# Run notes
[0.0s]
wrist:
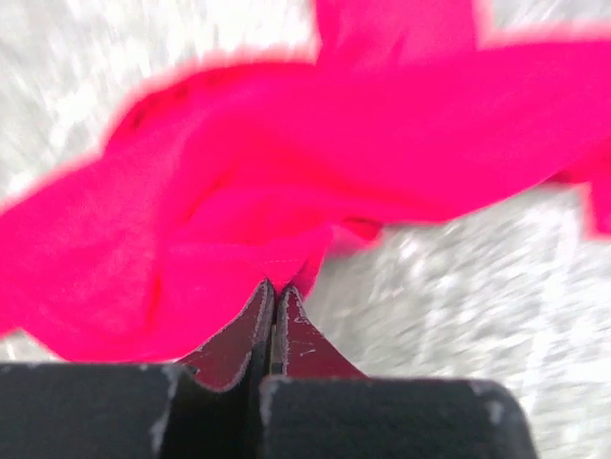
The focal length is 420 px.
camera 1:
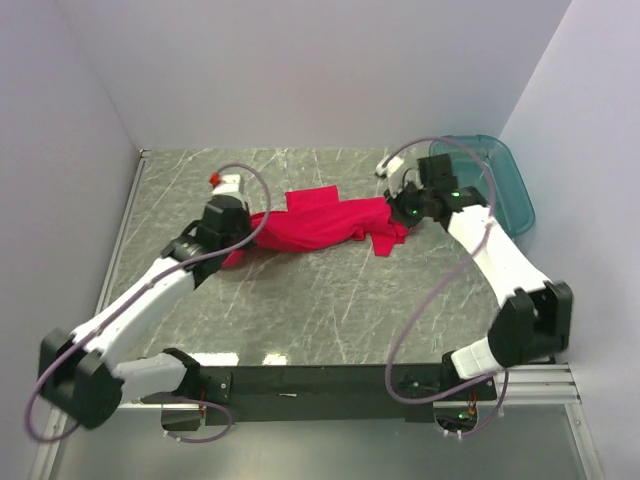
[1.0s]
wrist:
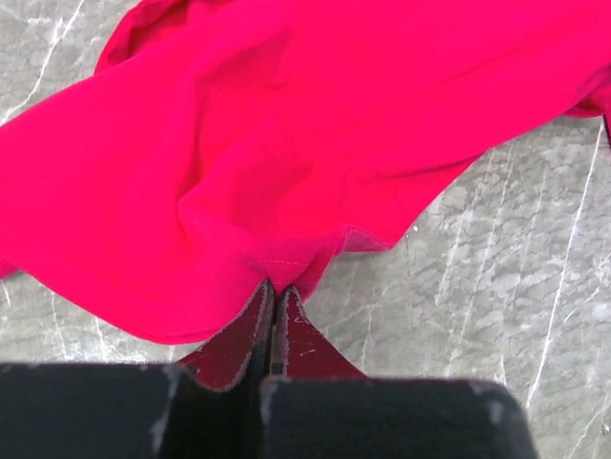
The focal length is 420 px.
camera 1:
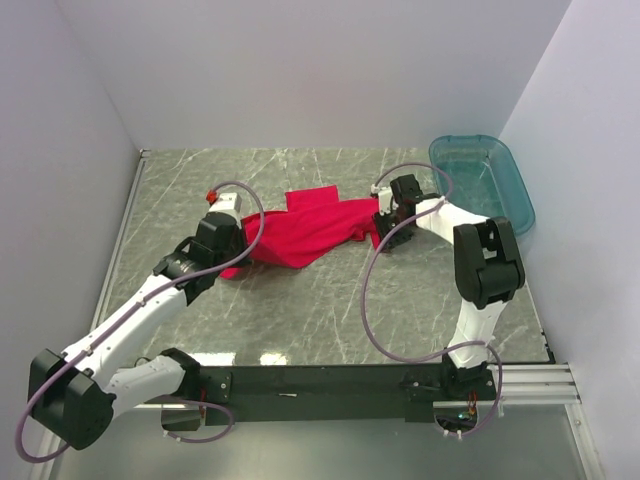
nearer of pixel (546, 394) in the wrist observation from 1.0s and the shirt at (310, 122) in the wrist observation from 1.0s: shirt at (310, 122) in the wrist observation from 1.0s
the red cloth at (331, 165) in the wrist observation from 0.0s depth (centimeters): 29.8
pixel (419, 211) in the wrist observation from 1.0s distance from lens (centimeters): 31.9
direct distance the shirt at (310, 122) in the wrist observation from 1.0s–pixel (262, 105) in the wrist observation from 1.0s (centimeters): 3.5
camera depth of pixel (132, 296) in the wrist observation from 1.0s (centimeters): 25.7
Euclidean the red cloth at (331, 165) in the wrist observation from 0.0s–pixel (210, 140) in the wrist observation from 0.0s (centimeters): 8.4
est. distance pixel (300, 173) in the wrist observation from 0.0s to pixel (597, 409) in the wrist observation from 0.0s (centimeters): 33.8
